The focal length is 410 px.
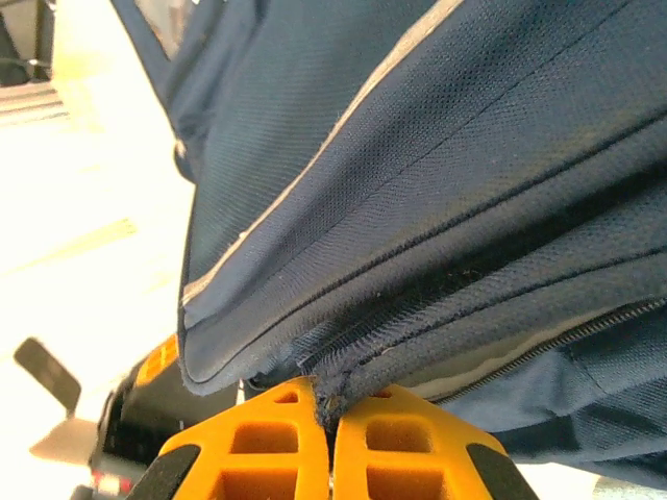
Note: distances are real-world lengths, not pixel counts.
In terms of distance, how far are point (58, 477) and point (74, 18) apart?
543mm

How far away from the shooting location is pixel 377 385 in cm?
7.0

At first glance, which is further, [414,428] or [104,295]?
[104,295]

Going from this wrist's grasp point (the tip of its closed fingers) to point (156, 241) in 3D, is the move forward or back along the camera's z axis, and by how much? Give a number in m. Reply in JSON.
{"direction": "forward", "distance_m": 0.547}

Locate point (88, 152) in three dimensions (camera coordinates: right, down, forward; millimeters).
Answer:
(-425, -166, 692)

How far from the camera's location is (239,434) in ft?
0.223

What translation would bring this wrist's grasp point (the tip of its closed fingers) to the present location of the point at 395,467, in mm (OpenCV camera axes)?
(8, -4, -35)

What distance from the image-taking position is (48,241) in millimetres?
638

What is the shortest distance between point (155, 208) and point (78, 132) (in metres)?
0.243

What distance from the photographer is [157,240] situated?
63.5 centimetres

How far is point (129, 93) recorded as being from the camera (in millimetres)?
485

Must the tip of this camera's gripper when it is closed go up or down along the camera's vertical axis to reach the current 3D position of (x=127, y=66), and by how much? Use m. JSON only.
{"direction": "up", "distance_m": 0.245}

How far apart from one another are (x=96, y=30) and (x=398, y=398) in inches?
22.55

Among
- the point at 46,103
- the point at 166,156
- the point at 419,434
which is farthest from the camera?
the point at 46,103

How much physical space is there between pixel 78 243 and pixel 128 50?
0.356m

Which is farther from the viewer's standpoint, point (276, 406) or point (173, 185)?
point (173, 185)

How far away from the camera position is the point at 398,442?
2.88 inches

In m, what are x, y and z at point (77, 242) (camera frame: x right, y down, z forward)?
(-0.421, -0.011, 0.658)

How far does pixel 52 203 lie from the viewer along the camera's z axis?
65.2 centimetres

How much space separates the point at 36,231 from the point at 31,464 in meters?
0.575

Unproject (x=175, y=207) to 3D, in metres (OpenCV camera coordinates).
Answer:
(-0.210, -0.054, 0.534)

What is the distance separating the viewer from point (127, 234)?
27.63 inches

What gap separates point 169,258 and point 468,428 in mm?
633

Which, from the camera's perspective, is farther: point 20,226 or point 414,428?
point 20,226

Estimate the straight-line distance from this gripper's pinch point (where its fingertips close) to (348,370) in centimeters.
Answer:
2.4

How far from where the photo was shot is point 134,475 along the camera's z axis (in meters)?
0.194

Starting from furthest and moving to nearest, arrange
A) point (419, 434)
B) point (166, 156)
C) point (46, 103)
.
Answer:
point (46, 103)
point (166, 156)
point (419, 434)
